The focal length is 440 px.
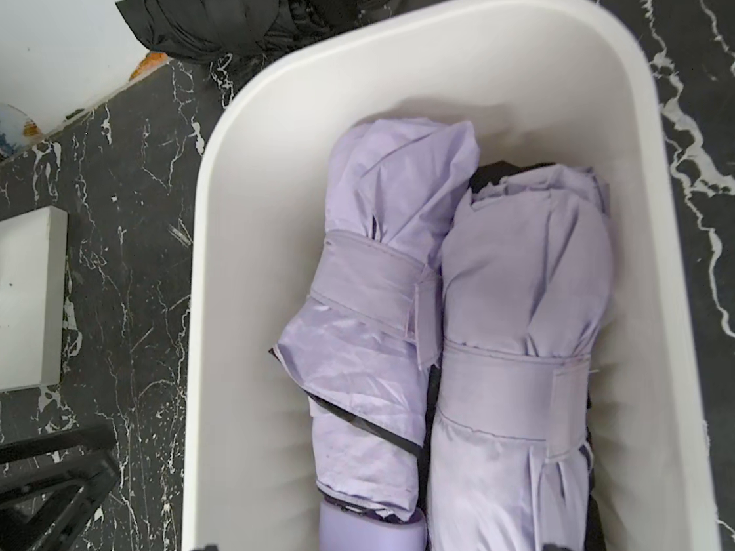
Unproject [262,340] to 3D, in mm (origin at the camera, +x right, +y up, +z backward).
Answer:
(-48, -28, -200)

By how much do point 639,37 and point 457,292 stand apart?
22.2 centimetres

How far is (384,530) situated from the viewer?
17.7cm

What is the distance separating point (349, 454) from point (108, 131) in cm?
39.6

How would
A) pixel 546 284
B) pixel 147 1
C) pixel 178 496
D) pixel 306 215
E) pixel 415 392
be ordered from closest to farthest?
pixel 546 284, pixel 415 392, pixel 306 215, pixel 178 496, pixel 147 1

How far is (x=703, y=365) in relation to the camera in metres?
0.222

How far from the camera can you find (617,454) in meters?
0.170

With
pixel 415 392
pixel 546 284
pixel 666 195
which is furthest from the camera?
pixel 415 392

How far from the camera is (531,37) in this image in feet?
0.534

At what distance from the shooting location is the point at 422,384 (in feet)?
0.572

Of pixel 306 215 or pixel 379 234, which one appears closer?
pixel 379 234

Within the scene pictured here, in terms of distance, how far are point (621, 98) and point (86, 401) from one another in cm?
42.1

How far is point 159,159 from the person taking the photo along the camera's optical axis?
0.401 metres

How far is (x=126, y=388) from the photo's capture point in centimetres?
36.0

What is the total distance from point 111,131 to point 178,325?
0.649 feet

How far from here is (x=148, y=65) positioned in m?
0.454

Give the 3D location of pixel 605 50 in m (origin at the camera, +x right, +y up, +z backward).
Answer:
(0.075, 0.065, -0.143)

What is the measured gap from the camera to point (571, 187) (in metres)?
0.151

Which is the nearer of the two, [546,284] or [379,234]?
[546,284]

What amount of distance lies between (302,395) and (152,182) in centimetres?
26.9

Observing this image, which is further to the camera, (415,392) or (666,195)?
(415,392)

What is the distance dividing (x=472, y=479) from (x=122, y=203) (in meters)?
0.383

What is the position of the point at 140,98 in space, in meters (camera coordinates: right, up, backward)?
(-0.206, 0.148, -0.425)
